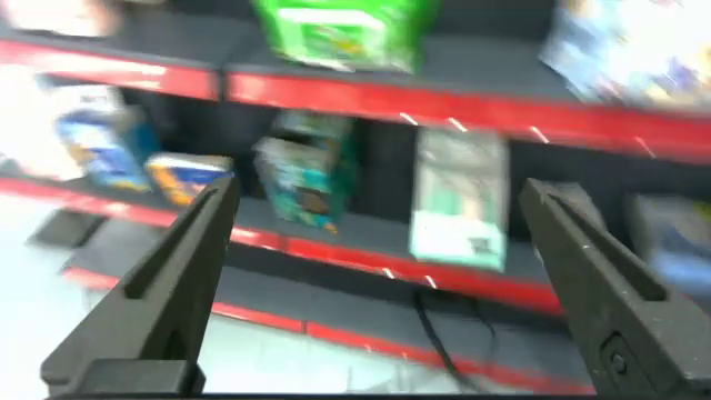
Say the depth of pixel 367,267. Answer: Roughly 74.6 centimeters
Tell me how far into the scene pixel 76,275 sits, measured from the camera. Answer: Roughly 111.2 centimeters
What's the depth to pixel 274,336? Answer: Roughly 110.3 centimeters
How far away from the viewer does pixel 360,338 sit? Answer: Roughly 99.5 centimeters
